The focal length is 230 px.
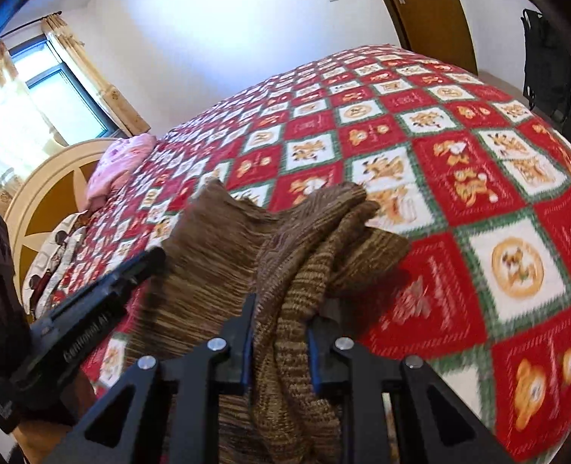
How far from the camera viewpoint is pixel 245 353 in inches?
2.89

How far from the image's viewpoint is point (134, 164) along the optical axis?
108.2 cm

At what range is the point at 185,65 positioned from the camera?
161.8 centimetres

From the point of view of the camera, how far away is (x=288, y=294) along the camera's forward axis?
0.333ft

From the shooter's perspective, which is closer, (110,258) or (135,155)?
(110,258)

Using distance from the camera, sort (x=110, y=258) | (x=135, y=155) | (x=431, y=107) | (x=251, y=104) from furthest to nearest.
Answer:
(x=135, y=155) > (x=251, y=104) > (x=110, y=258) > (x=431, y=107)

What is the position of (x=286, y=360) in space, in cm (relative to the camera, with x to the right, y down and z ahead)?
(0.1, 5.3, 8.6)

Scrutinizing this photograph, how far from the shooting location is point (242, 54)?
1608 millimetres

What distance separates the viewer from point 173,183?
1.851 ft

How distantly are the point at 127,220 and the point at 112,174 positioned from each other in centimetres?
73.7

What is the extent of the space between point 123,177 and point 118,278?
4.047 feet

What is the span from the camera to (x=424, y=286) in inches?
5.83

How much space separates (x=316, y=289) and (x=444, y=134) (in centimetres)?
28.6

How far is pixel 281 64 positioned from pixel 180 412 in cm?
226.6

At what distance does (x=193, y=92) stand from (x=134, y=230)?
6.441 feet

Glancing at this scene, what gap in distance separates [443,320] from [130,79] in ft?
8.69

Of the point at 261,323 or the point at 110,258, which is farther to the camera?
the point at 110,258

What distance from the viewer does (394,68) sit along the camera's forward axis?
0.45m

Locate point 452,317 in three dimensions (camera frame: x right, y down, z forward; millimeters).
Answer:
(116, 57, 123)

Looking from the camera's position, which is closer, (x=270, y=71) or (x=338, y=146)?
(x=338, y=146)

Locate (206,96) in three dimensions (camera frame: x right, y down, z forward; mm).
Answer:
(-753, -1326, 1880)

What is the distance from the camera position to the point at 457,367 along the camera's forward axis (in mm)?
99

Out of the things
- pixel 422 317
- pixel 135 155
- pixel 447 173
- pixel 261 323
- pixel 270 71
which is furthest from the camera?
pixel 270 71
